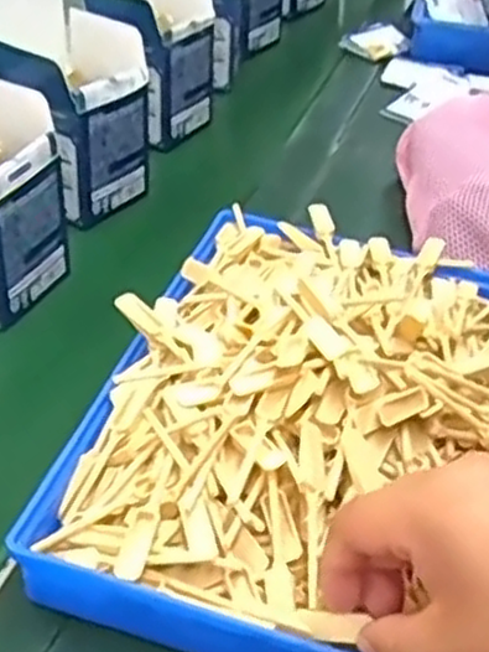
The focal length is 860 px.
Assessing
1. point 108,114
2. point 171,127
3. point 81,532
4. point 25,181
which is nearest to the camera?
point 81,532

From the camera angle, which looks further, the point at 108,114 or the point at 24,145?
the point at 108,114

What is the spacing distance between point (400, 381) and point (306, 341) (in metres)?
0.052

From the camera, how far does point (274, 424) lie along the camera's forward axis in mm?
414

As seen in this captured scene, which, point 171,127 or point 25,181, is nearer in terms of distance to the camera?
point 25,181

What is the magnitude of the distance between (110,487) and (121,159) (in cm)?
32.5

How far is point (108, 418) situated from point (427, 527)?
0.198 meters

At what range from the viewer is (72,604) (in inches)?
15.31

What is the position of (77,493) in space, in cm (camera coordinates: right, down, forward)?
(-8.2, 8.3, 41.8)

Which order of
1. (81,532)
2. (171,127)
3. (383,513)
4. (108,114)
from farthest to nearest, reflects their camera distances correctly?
1. (171,127)
2. (108,114)
3. (81,532)
4. (383,513)

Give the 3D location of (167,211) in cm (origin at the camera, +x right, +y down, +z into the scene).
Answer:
(-6.9, -10.1, 79.4)

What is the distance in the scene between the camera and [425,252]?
585mm

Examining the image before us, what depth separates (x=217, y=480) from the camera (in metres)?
0.399

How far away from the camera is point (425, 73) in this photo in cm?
92.0

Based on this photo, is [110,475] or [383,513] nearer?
[383,513]

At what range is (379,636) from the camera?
0.333m

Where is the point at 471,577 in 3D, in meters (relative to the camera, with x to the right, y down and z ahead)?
(0.079, 0.087, 0.290)

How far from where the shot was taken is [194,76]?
786mm

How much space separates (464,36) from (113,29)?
1.411 feet

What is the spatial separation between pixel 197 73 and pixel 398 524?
56.7 cm

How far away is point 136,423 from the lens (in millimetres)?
439

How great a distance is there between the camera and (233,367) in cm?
43.3

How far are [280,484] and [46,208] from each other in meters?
0.266
